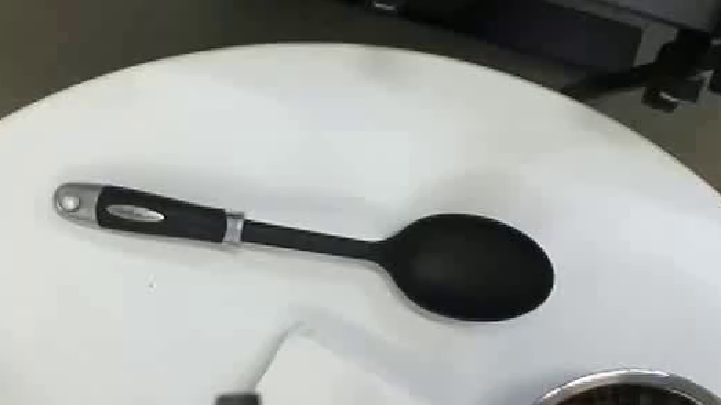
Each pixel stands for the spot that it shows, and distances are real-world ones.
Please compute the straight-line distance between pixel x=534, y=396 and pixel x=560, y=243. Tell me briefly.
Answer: Around 11.2 cm, point to point.
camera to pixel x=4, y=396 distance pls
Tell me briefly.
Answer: About 70.3 cm from the camera.
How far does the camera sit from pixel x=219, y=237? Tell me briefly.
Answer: Somewhere near 69.0 cm.
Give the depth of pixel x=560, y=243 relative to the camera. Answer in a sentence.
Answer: It's roughly 71.8 cm from the lens.
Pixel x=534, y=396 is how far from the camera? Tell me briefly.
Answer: Depth: 72.2 cm.
